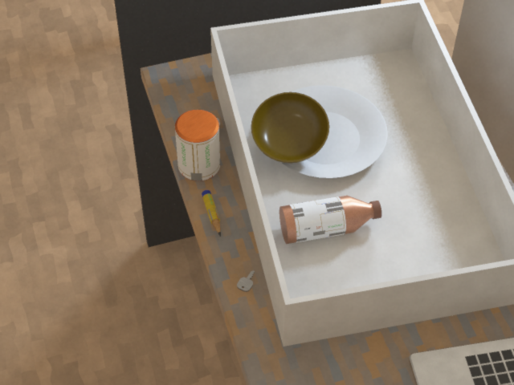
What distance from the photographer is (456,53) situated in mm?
2192

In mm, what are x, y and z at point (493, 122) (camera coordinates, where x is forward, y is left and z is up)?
(2096, -486, 144)

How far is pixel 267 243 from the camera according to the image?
5.103 ft

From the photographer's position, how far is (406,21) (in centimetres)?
191.9

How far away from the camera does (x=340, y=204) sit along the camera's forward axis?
165.9cm

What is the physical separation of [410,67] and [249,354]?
27.20 inches

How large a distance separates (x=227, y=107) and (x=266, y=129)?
78 mm

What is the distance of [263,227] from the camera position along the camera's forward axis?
157.1 cm

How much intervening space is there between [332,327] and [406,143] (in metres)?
0.426

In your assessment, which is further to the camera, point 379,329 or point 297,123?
point 297,123

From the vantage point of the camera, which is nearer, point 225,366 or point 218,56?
point 218,56

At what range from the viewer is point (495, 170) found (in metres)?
1.648

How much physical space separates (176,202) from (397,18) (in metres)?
0.864

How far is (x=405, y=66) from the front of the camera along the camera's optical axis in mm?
1947

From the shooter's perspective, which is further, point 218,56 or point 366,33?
point 366,33

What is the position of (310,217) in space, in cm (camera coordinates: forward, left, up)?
(164.7, -8.6, -4.1)

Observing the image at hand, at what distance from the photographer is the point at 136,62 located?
7.027ft
